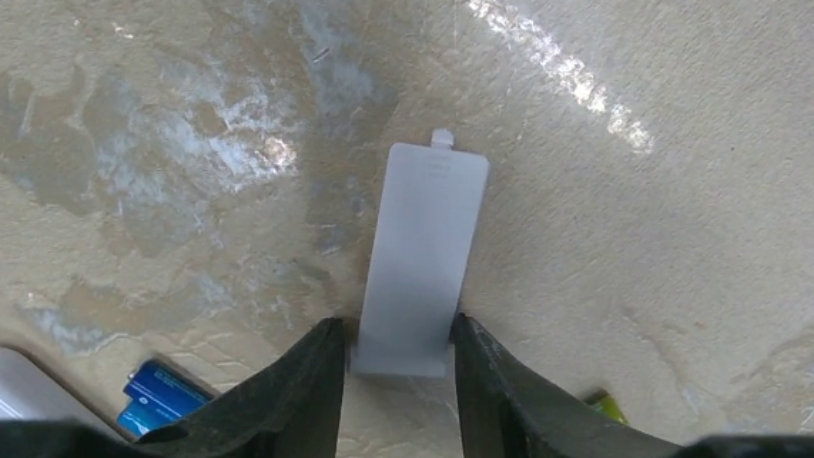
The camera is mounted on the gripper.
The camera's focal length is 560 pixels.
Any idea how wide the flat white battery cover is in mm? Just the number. 24
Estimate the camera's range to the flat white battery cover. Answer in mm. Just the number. 140
